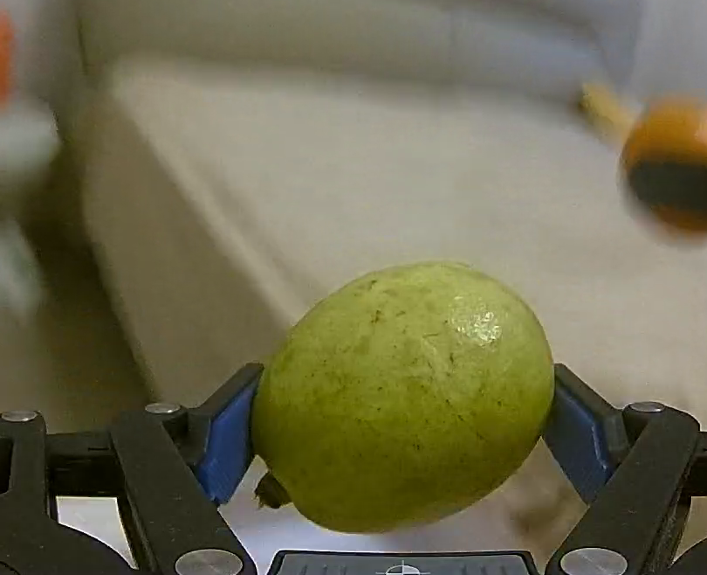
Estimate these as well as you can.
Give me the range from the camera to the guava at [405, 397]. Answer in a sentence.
The distance from the camera to the guava at [405, 397] is 112 millimeters.
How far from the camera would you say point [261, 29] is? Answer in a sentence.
Point [261, 29] lies at roughly 1327 millimeters from the camera.
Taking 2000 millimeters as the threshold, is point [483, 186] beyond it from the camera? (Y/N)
N.
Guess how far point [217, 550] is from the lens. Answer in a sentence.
From the viewpoint of this photo, point [217, 550] is 68 millimeters away.
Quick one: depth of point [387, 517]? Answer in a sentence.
The distance between the lens and point [387, 517] is 119 millimeters.
